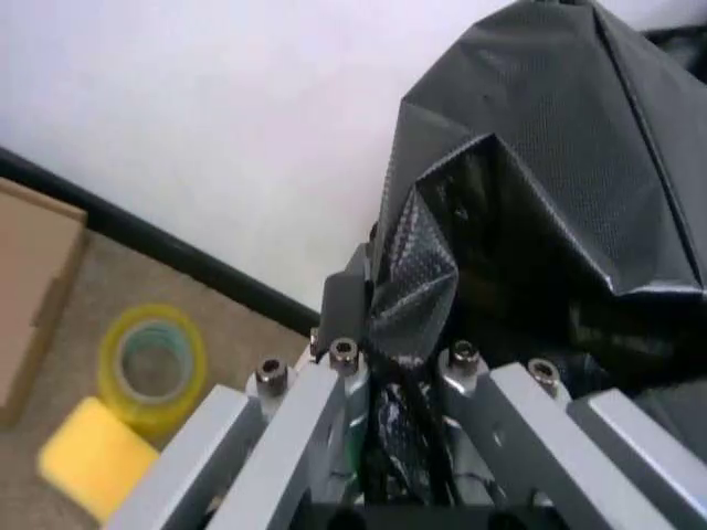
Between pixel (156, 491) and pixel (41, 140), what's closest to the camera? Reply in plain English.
Looking at pixel (156, 491) and pixel (41, 140), what sits nearer the lens is pixel (156, 491).
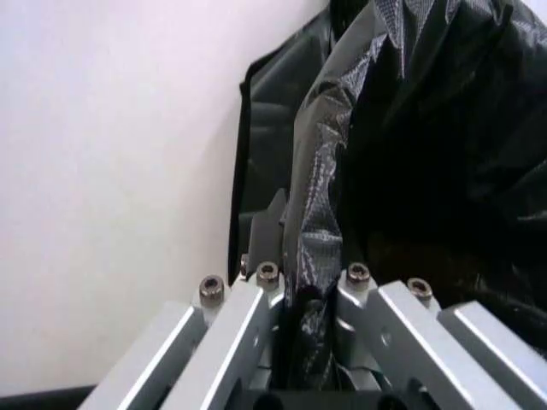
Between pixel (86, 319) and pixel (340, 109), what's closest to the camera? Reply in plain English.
Looking at pixel (86, 319) and pixel (340, 109), what sits nearer the lens is pixel (340, 109).
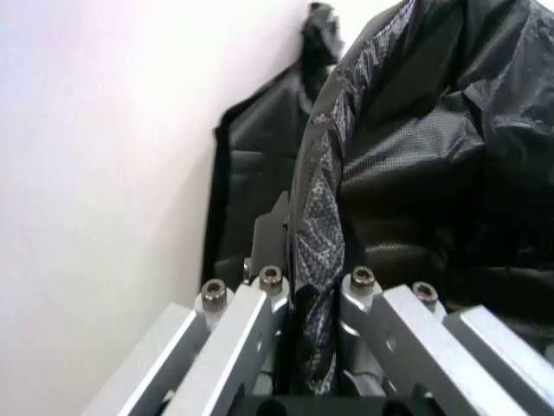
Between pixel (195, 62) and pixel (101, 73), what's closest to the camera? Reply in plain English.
Looking at pixel (195, 62) and pixel (101, 73), what sits nearer the lens is pixel (101, 73).
